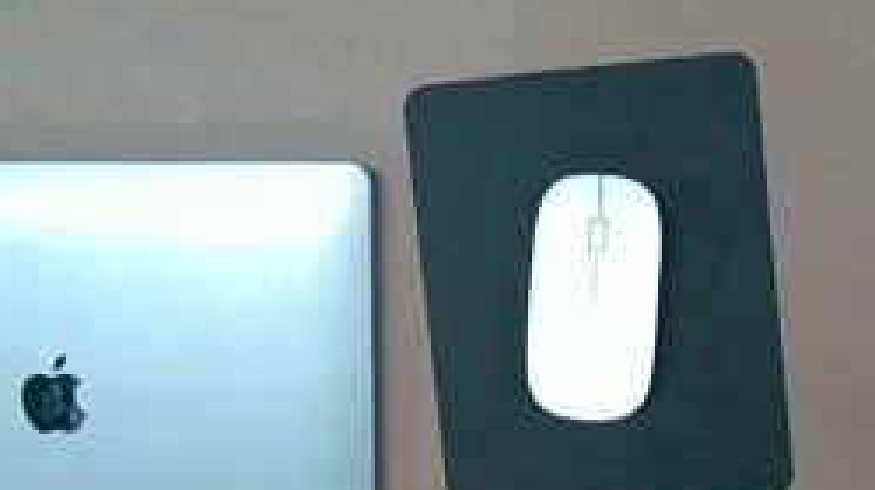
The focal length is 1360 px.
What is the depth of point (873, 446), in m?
0.641
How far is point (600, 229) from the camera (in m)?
0.608
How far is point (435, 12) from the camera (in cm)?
62.5
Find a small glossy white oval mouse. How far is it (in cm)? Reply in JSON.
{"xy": [593, 267], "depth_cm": 60.9}
